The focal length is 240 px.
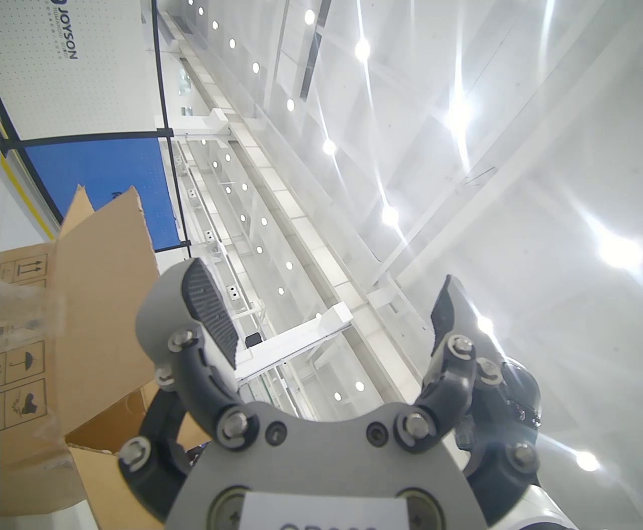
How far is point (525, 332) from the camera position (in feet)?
8.549

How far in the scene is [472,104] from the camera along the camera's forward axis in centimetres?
233.0

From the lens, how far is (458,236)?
2880mm

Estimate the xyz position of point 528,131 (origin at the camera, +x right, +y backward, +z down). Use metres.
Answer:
(1.819, -2.051, -1.208)

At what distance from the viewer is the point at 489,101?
2.206 metres

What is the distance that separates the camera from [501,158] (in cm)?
230.2

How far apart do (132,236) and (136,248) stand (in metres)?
0.019

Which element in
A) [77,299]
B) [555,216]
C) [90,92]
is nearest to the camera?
[77,299]

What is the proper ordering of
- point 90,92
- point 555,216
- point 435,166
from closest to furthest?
point 90,92, point 555,216, point 435,166

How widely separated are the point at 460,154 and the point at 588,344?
2315 mm

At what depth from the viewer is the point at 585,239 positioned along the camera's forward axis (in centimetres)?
196.3

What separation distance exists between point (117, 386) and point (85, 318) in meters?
0.080

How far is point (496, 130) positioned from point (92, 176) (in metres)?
3.664

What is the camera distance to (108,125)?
5.541ft

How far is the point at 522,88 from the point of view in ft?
6.461

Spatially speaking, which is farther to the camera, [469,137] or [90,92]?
[469,137]

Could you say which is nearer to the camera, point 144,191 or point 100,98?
point 100,98

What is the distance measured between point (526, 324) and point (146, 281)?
3.410m

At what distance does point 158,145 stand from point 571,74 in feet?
11.239

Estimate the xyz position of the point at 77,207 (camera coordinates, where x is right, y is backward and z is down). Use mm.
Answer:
(-358, -322, -82)

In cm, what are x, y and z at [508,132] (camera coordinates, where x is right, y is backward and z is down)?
(171.2, -218.3, -126.3)

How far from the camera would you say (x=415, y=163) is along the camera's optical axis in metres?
3.028
